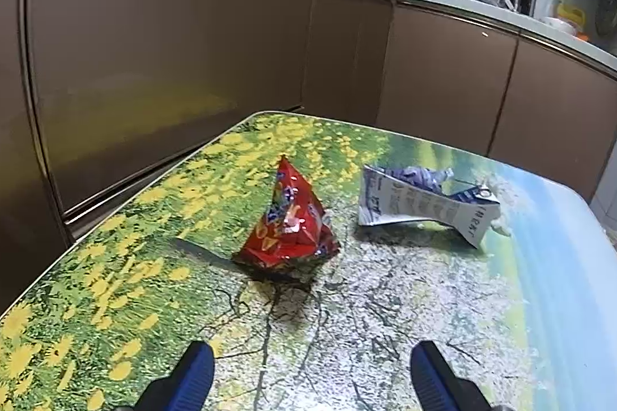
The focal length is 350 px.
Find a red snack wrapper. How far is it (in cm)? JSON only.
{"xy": [290, 235], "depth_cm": 20.8}
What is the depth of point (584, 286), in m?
0.279
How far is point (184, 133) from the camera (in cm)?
46.4
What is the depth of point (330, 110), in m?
0.883
